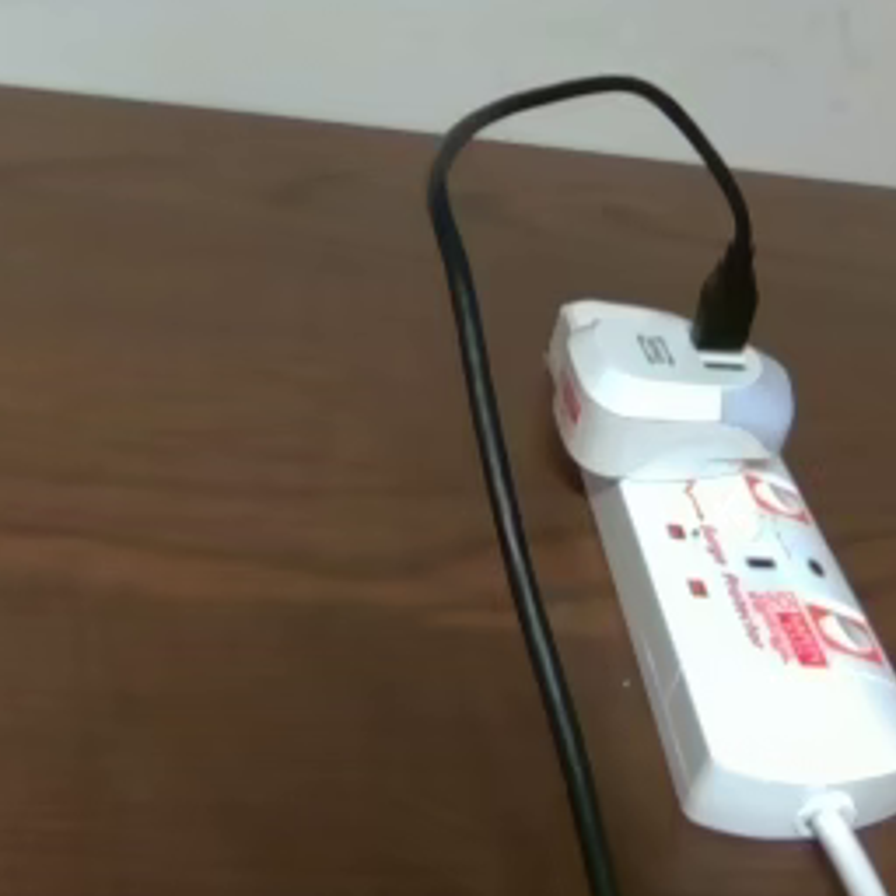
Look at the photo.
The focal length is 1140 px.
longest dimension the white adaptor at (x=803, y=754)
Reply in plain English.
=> Approximately 16.4cm.
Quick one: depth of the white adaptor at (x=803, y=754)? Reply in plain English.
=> Depth: 27.0cm.
